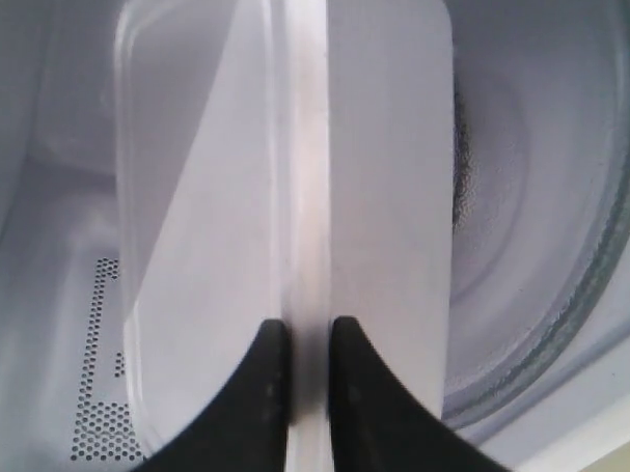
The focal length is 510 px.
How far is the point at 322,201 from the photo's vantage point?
0.110 metres

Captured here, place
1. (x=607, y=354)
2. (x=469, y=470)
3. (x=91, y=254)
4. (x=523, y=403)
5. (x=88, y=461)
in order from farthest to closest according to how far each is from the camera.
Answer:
(x=91, y=254)
(x=88, y=461)
(x=523, y=403)
(x=607, y=354)
(x=469, y=470)

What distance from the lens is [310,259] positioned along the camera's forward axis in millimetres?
111

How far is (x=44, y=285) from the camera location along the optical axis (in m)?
0.307

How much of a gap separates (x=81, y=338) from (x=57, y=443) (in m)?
0.062

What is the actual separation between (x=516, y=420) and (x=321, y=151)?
12.3 cm

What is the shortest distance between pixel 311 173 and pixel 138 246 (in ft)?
0.427

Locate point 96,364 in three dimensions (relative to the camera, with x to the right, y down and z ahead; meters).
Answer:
(-0.122, 0.072, 0.288)

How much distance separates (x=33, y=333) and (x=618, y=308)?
0.278 meters

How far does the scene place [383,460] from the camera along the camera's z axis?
6.6cm

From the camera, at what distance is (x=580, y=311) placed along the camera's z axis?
0.528ft

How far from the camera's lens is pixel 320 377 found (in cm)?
10.9

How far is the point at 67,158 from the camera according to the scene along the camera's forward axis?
34.6 centimetres

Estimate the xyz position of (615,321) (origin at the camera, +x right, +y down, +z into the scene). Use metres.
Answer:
(0.086, 0.024, 0.149)

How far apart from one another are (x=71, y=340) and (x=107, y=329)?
0.020m

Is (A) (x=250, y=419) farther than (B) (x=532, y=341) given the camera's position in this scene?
No

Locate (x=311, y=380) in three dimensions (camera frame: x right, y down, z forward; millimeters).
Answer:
(-1, 30, 109)

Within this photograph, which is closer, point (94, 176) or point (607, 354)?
point (607, 354)

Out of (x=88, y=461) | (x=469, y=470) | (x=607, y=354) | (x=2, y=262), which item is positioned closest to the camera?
(x=469, y=470)

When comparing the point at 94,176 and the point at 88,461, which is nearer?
the point at 88,461

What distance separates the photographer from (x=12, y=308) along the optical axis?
0.928 feet

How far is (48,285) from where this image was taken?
12.17 inches
